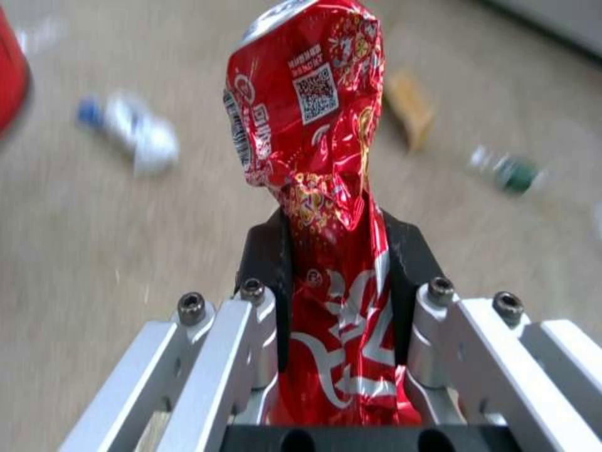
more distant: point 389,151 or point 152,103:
point 389,151
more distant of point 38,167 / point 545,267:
point 545,267
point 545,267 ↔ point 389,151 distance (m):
0.349
